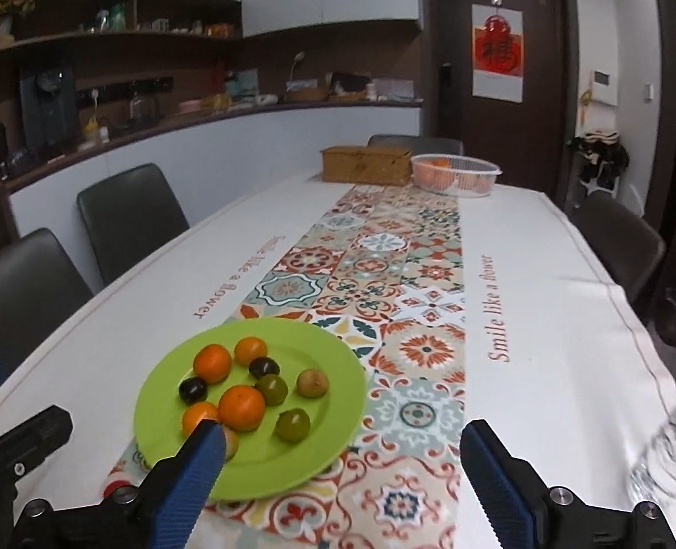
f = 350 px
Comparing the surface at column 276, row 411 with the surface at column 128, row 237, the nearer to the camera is the surface at column 276, row 411.
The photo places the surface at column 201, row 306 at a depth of 0.466 m.
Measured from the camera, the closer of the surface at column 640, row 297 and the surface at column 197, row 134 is the surface at column 640, row 297.
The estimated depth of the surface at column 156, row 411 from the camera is 0.279 m.
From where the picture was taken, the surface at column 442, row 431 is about 0.270 m away.
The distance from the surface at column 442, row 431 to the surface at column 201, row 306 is 0.356 m.
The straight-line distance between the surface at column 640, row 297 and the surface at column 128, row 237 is 1.320 m.
